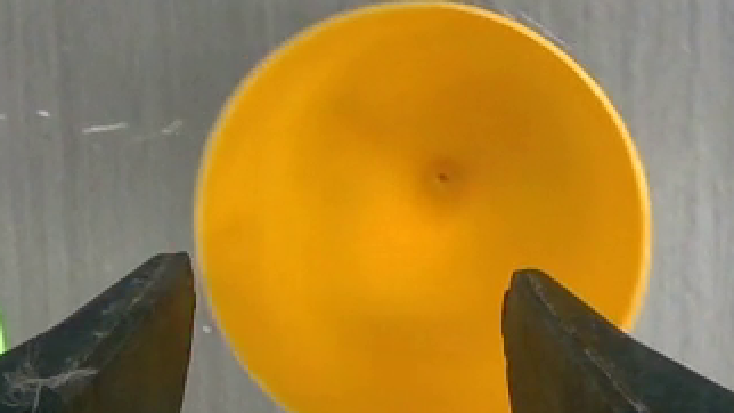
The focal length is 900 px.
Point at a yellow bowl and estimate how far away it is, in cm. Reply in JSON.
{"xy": [416, 151], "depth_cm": 22.5}
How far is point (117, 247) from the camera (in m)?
0.343
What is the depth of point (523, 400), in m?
0.128
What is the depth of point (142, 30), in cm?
33.3
